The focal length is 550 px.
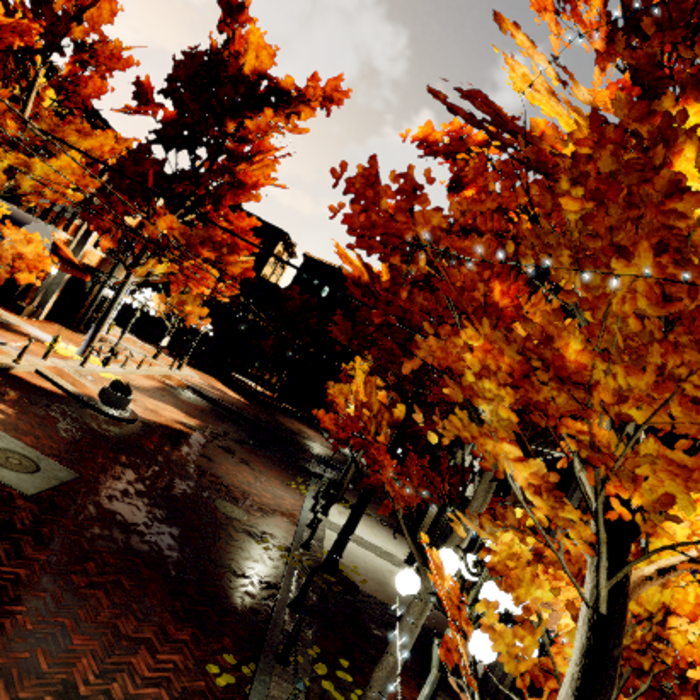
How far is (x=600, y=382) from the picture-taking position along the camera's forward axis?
2.69m

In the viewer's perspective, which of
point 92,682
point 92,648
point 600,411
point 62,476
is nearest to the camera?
point 600,411

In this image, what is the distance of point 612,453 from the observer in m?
2.83

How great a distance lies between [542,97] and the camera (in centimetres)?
553

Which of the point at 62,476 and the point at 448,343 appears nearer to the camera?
the point at 448,343

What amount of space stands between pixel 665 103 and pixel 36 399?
55.5 feet

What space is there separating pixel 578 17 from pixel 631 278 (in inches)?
155

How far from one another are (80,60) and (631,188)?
628 inches

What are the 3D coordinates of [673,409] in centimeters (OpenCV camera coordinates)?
(149, 26, 249)

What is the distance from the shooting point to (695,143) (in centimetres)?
246

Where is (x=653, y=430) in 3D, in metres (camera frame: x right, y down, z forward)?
(5.18, 1.32, 9.28)

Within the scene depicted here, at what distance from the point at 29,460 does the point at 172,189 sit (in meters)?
15.4

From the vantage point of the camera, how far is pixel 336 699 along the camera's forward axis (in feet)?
29.5

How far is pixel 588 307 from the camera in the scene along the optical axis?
2.56 meters

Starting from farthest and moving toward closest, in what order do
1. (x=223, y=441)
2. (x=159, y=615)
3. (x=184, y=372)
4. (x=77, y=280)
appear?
(x=184, y=372), (x=77, y=280), (x=223, y=441), (x=159, y=615)

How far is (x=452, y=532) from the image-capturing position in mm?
9239

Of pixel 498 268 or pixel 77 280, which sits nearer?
pixel 498 268

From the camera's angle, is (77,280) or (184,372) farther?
(184,372)

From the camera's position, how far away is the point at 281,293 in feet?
181

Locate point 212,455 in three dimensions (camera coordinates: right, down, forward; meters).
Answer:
(-4.87, 3.62, 19.97)

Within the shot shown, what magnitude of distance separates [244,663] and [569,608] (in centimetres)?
631

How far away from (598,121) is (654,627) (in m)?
3.59

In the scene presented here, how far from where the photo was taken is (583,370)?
2.73 m
